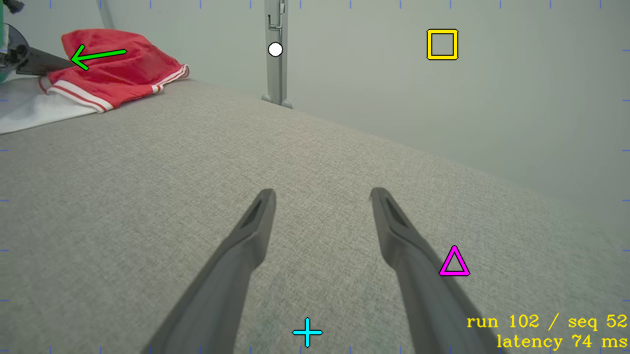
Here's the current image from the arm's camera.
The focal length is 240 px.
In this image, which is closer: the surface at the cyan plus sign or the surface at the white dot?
the surface at the cyan plus sign

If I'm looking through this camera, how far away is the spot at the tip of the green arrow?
361 mm

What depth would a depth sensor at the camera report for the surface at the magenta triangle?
146 mm

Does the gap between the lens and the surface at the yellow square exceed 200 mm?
yes

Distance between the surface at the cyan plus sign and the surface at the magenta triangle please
98 mm

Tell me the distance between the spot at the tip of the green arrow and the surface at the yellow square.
628 mm

